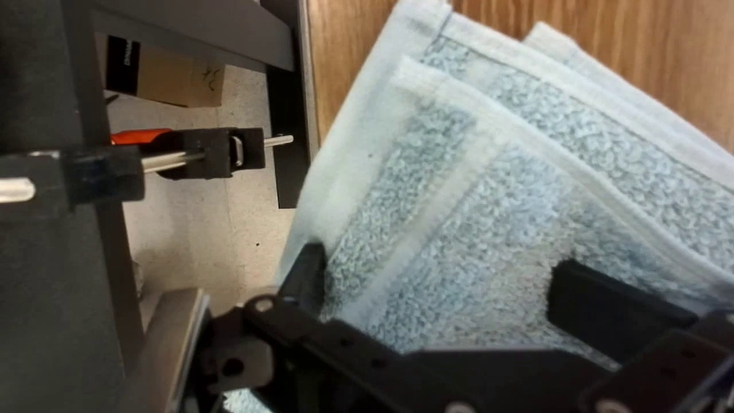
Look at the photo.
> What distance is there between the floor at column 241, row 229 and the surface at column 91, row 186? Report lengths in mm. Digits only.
776
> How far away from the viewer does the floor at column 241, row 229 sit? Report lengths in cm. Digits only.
87.5
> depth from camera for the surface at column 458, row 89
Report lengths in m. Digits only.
0.134
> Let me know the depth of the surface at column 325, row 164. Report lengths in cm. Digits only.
14.8
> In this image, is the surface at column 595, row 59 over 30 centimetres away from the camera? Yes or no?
no
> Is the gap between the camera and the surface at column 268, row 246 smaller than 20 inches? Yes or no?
no
